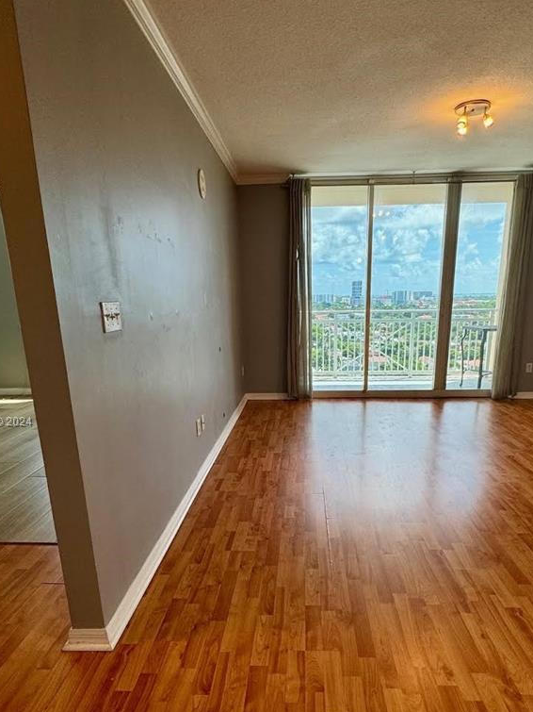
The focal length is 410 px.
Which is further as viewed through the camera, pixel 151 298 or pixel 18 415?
pixel 18 415

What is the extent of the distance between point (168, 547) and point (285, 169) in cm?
419

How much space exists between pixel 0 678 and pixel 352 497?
195cm

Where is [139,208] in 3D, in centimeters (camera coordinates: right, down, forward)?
(-56, -63, 202)

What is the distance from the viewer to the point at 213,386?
344 centimetres

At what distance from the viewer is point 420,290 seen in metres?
5.27

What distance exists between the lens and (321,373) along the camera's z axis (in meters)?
5.67

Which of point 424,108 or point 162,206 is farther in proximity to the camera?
point 424,108

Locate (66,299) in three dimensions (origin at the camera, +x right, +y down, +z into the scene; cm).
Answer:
(-61, -15, 135)

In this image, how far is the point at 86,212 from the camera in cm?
153

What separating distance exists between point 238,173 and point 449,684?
5.04 meters

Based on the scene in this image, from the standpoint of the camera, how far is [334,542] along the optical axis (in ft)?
6.68

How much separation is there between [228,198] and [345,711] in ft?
14.4

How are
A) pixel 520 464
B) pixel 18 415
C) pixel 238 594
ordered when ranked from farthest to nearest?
pixel 18 415
pixel 520 464
pixel 238 594

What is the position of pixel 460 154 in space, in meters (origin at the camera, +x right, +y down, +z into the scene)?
(1.94, -1.92, 4.40)

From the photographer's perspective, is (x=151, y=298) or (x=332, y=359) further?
(x=332, y=359)

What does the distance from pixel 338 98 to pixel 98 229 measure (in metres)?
2.26

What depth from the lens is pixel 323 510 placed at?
238 centimetres

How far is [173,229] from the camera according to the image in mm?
2551

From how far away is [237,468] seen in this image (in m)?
3.10

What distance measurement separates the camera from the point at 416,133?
3.80 meters

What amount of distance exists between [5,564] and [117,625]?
87 cm

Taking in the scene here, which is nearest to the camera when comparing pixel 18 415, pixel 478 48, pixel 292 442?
pixel 478 48
